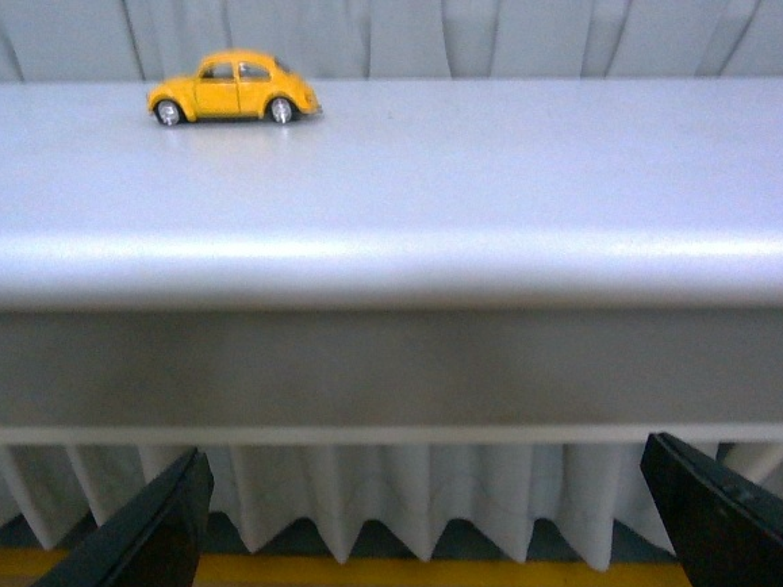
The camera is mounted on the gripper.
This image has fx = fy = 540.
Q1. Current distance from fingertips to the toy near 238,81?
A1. Around 0.329 m.

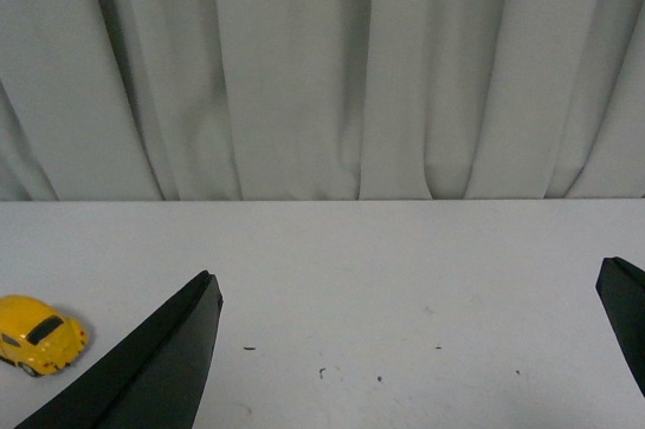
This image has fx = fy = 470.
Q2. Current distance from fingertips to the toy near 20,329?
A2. Around 0.383 m.

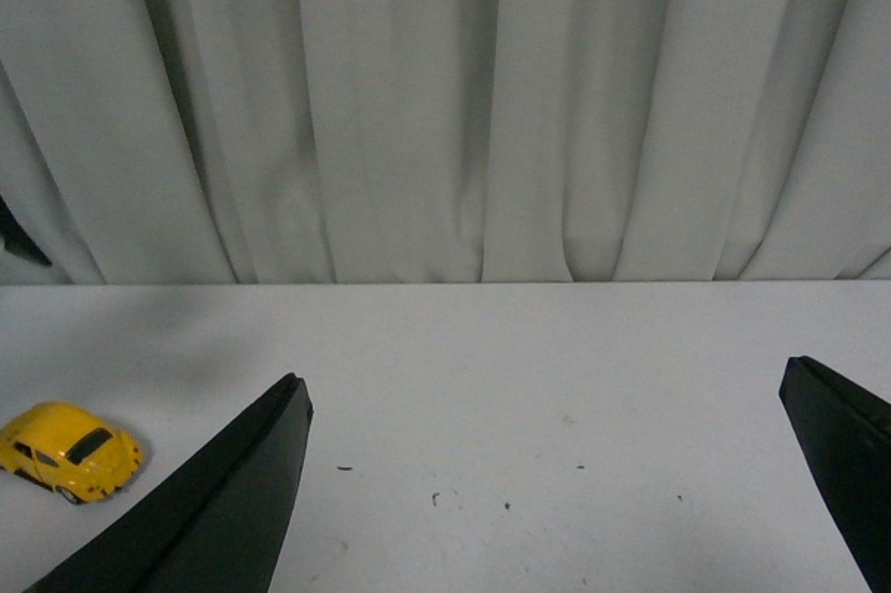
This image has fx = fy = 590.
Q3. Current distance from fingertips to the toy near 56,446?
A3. Around 0.383 m.

